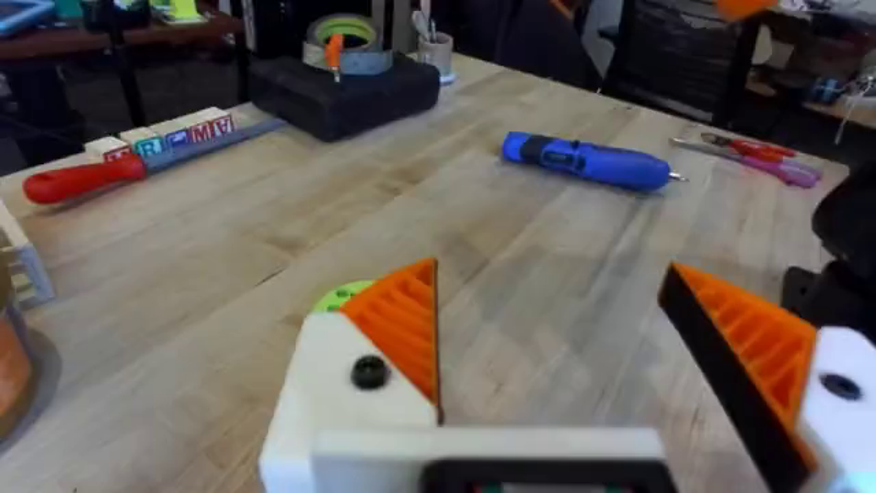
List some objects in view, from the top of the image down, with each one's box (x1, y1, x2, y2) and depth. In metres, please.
- black office chair: [600, 0, 760, 127]; 1.640 m
- roll of tape: [302, 14, 393, 75]; 0.672 m
- yellow-green round object: [312, 14, 378, 44]; 0.728 m
- white pen cup: [417, 31, 456, 85]; 0.832 m
- black case: [250, 53, 439, 141]; 0.618 m
- wooden letter block: [197, 107, 235, 138]; 0.605 m
- wooden letter block: [151, 116, 190, 151]; 0.563 m
- file with red handle: [23, 119, 286, 204]; 0.461 m
- wooden letter block: [188, 122, 214, 144]; 0.584 m
- wooden letter block: [120, 127, 166, 157]; 0.542 m
- blue electric screwdriver: [502, 131, 687, 192]; 0.596 m
- red pliers: [701, 133, 797, 163]; 0.736 m
- wooden letter block: [85, 137, 133, 162]; 0.516 m
- yellow-green round object: [312, 281, 374, 312]; 0.381 m

